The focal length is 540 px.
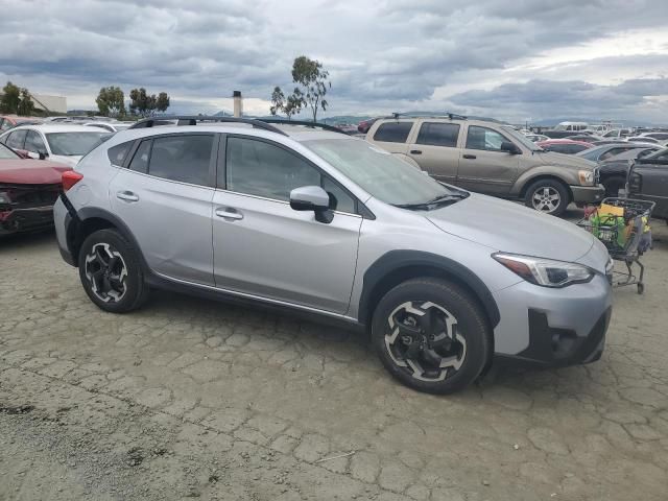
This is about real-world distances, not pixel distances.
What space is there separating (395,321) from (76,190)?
305 cm

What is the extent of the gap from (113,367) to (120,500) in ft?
4.58

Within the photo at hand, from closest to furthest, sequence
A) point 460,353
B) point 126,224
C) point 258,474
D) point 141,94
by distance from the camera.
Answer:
point 258,474 < point 460,353 < point 126,224 < point 141,94

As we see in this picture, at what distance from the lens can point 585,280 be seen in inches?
125

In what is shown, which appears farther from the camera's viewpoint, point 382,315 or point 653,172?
point 653,172

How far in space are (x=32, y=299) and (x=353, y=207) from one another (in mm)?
3343

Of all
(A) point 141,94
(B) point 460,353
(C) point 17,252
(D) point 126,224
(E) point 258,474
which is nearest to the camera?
(E) point 258,474

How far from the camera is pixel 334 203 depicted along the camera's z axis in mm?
3584

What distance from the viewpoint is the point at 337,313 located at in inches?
143

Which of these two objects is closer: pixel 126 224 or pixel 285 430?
pixel 285 430

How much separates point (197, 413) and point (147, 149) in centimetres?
233

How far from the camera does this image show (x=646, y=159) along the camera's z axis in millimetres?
8109

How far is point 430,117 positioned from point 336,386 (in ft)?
25.7

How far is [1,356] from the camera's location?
3.82m

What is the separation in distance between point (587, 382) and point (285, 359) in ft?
6.80

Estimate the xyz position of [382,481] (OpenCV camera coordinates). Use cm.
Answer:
(23, 111, 260)

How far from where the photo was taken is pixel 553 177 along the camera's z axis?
964 centimetres

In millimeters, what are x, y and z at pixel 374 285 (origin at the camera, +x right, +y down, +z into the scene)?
(253, 220, 3420)

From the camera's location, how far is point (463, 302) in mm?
3154

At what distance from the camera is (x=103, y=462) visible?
2.69 metres

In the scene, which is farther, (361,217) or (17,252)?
(17,252)

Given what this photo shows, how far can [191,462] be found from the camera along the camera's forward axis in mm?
2707

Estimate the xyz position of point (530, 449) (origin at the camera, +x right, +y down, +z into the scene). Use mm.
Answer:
(1052, 1063, 2902)
